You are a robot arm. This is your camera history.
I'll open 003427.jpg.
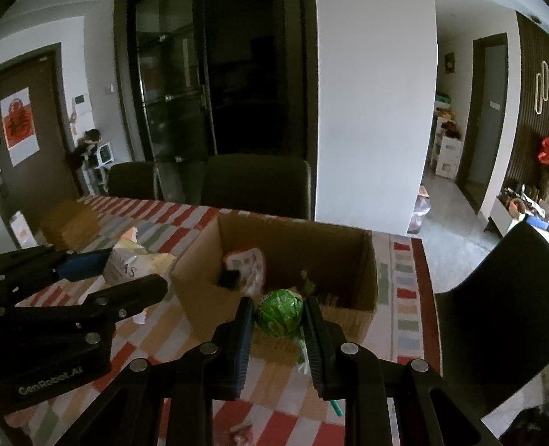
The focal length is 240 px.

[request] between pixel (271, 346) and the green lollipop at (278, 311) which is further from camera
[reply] pixel (271, 346)
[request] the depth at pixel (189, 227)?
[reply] roughly 61.2 centimetres
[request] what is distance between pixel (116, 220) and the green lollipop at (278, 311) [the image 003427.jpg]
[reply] roughly 79.4 centimetres
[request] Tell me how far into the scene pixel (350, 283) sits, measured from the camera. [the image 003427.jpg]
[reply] roughly 36.5 centimetres
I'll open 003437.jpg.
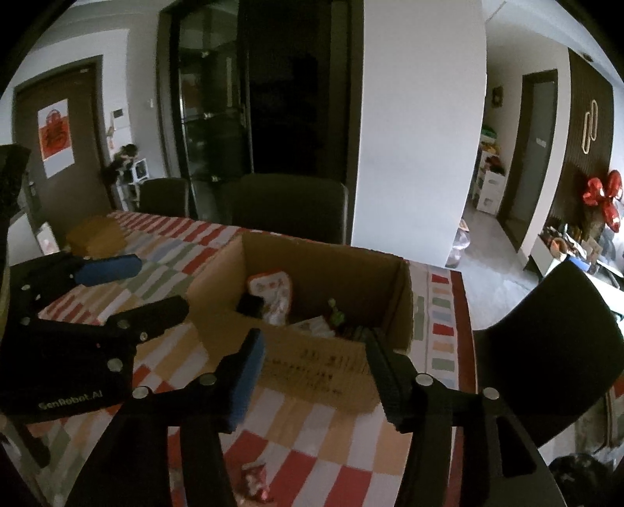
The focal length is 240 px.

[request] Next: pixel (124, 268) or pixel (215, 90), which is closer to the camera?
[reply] pixel (124, 268)
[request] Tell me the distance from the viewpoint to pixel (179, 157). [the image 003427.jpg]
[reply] roughly 177.2 centimetres
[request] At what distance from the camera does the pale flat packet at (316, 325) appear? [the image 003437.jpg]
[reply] roughly 35.4 centimetres
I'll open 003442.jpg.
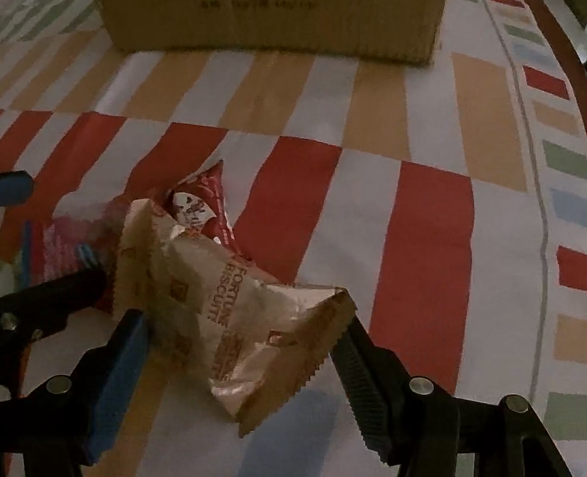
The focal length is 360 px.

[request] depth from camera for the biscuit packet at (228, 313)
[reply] roughly 10.5 centimetres
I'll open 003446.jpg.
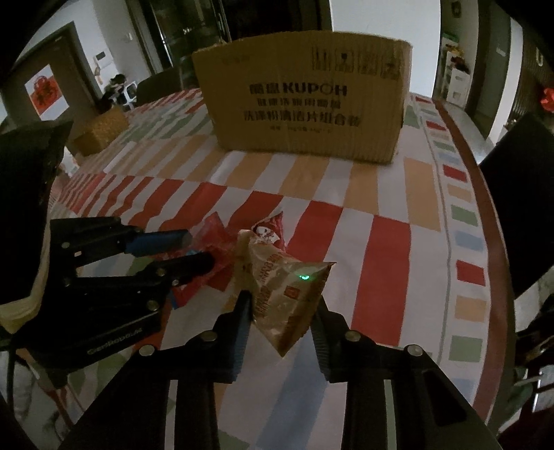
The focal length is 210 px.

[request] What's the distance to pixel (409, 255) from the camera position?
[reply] roughly 16.6 centimetres
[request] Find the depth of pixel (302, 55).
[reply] roughly 14.4 centimetres
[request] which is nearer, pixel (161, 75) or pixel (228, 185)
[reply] pixel (228, 185)
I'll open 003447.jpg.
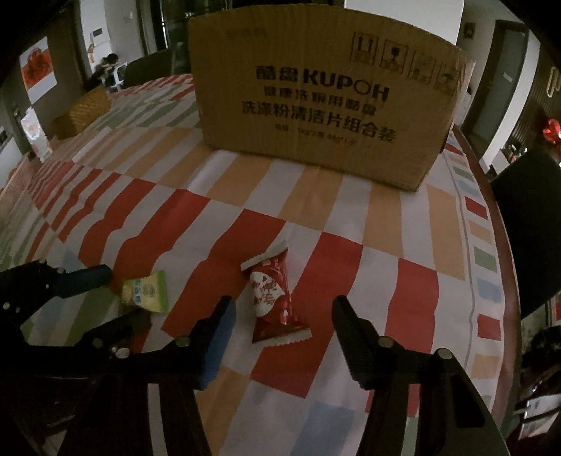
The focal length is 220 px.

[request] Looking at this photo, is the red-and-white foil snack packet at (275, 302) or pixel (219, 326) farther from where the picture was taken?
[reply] the red-and-white foil snack packet at (275, 302)
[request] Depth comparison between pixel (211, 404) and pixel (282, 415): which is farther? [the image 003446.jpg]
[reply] pixel (282, 415)
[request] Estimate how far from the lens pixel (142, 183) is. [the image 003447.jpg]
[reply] roughly 19.7 centimetres
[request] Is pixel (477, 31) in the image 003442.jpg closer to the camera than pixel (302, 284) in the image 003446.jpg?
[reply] no
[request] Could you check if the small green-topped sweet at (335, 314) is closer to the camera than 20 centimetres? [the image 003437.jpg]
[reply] no
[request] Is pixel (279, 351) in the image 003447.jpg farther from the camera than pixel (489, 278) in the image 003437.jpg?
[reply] no
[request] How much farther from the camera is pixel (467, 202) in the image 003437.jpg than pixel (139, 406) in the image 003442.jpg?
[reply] 279.7 centimetres
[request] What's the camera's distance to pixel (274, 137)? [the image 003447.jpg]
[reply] roughly 18.6 centimetres
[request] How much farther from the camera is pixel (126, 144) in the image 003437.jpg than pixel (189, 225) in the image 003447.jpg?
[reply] 136.2 centimetres
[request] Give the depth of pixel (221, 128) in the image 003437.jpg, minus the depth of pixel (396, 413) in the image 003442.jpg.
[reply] 132.9 centimetres
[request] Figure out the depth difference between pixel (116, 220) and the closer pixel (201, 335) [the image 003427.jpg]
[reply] roughly 36.8 centimetres
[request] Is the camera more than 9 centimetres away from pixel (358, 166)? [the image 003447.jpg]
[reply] yes
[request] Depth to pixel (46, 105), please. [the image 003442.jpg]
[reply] roughly 21.4 centimetres
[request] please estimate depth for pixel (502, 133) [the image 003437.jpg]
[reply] roughly 224.2 centimetres
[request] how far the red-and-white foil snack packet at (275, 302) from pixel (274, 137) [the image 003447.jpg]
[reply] roughly 14.8 centimetres
